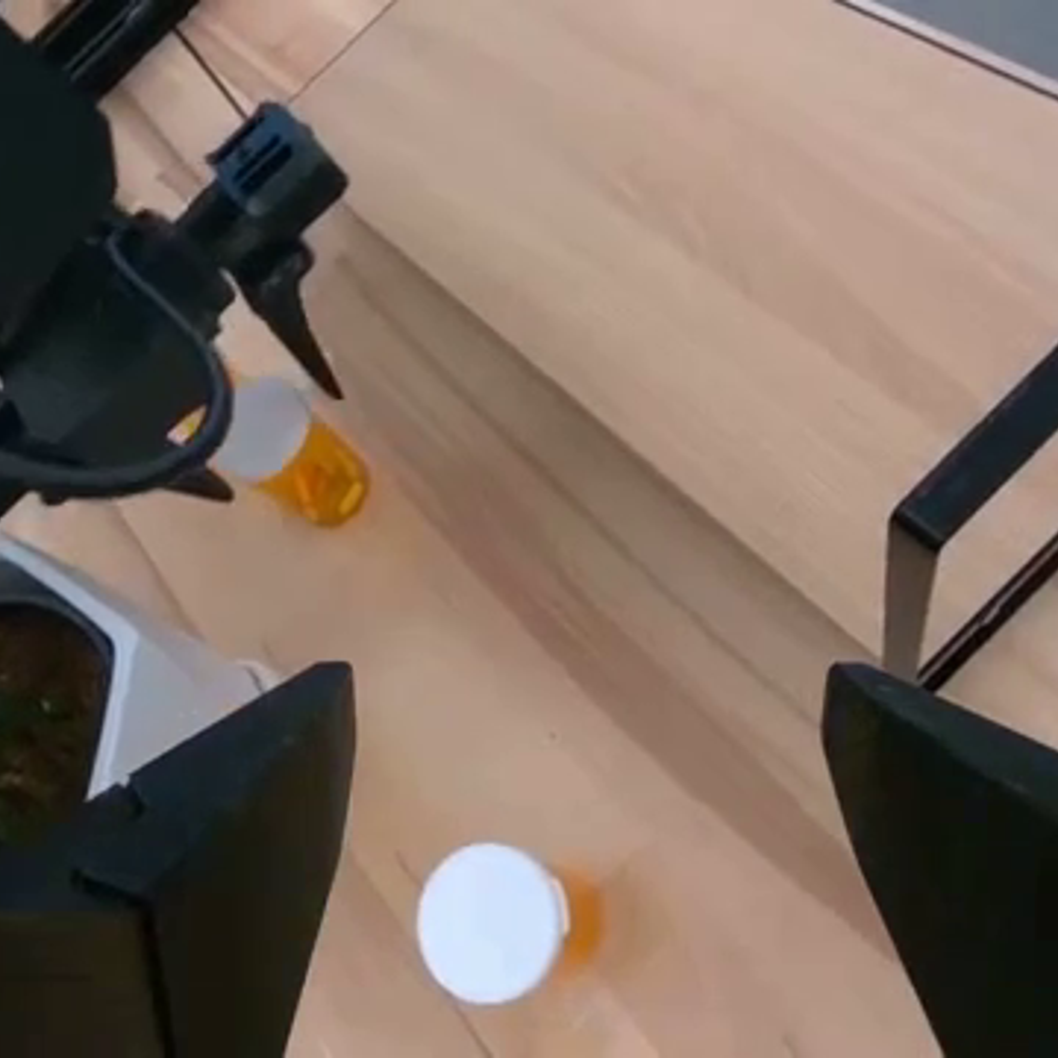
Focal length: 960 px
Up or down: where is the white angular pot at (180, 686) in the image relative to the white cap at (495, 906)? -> up
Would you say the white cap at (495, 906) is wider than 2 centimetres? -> yep
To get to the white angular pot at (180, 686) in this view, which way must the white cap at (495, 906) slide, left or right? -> left
